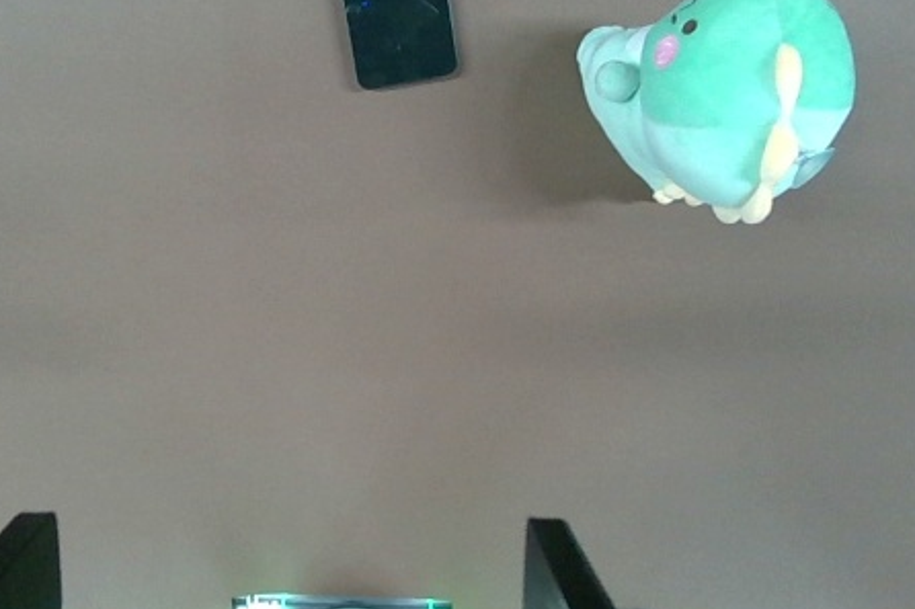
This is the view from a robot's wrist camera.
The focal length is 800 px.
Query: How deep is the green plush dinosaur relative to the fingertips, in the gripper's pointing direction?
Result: Roughly 25.8 cm
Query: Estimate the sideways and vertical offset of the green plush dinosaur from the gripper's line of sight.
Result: Right: 20.6 cm, up: 10.7 cm
